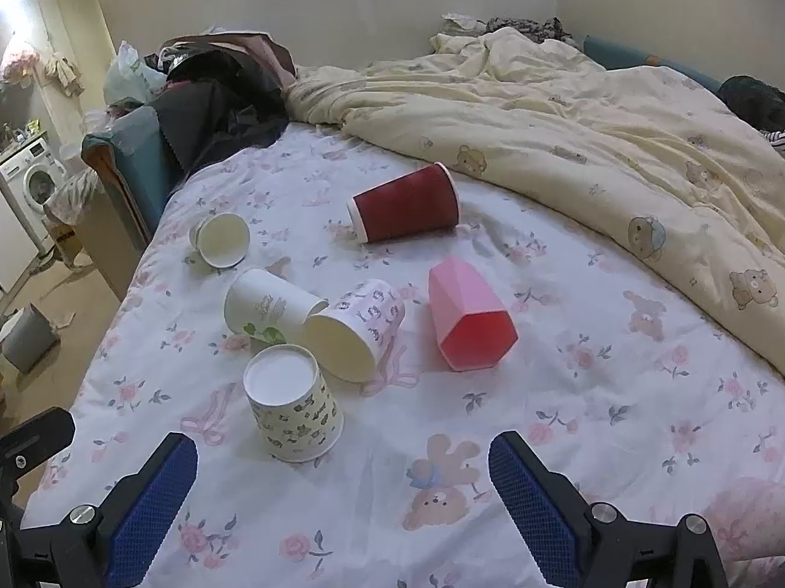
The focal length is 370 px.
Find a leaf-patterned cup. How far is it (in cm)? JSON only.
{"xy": [294, 408], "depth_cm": 24.3}
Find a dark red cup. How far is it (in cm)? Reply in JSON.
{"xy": [406, 211], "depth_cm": 43.0}
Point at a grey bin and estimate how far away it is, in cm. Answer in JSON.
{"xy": [27, 338], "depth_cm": 116.6}
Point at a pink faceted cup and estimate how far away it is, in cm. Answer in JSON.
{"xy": [470, 317], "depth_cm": 27.4}
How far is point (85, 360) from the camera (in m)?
1.166
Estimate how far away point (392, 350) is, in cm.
33.8
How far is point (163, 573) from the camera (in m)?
0.213
